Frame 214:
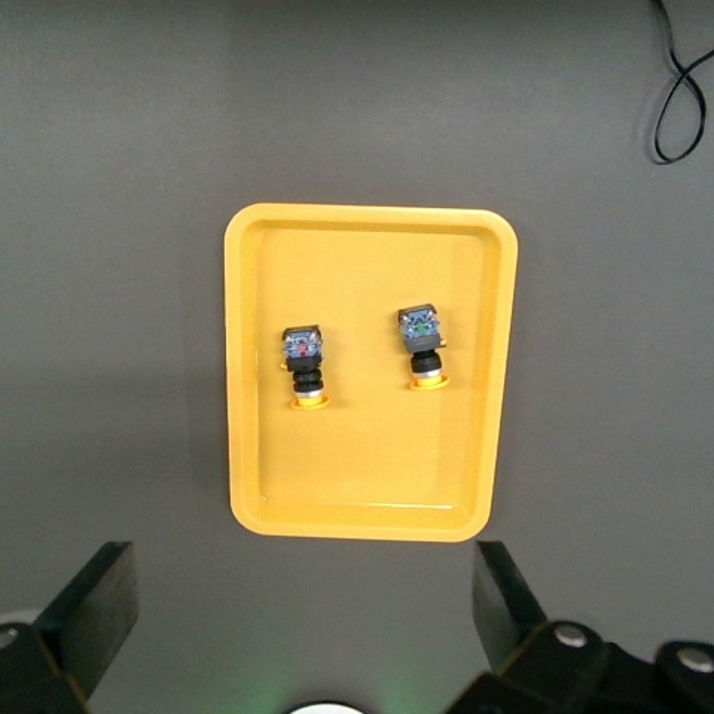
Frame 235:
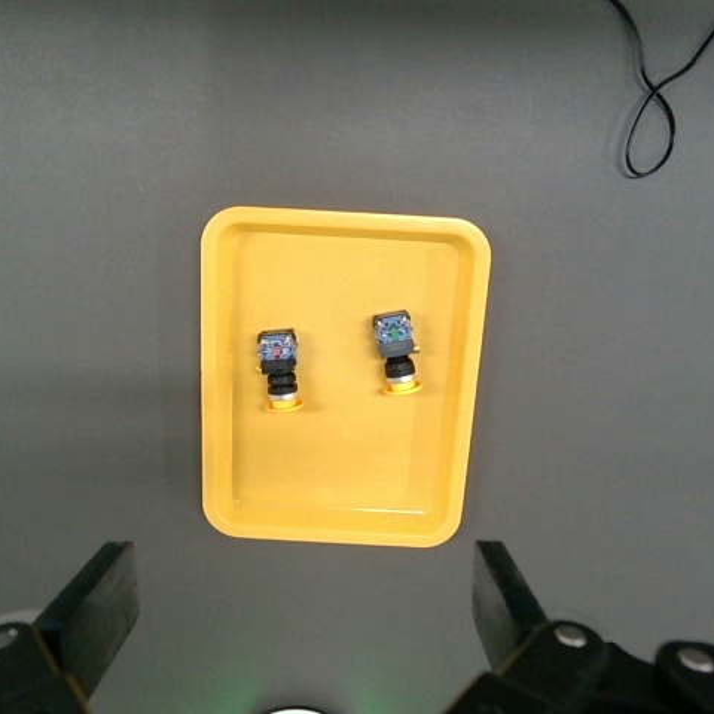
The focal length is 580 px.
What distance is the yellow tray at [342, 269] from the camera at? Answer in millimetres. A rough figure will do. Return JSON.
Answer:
{"answer_mm": 558}
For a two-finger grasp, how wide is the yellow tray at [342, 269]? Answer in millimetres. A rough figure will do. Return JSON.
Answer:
{"answer_mm": 267}
